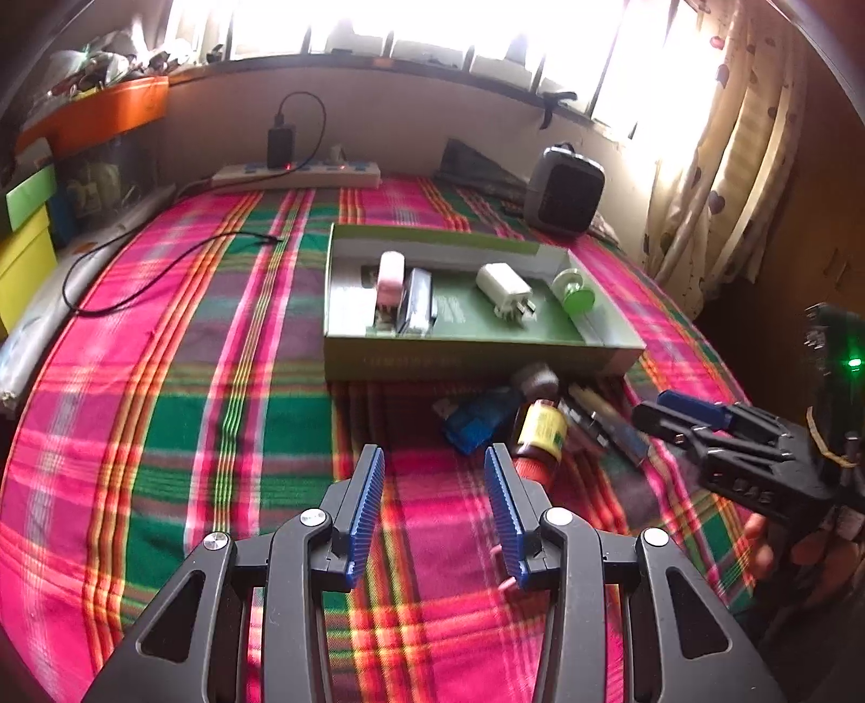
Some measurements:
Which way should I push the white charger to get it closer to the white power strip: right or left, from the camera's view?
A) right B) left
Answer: B) left
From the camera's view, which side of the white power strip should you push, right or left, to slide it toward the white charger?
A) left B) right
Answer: A) left
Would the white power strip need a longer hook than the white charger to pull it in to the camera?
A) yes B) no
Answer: A) yes
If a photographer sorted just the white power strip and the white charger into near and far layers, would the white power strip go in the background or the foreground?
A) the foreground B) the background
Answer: B) the background
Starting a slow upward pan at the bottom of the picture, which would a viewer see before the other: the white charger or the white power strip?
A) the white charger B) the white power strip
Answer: A) the white charger
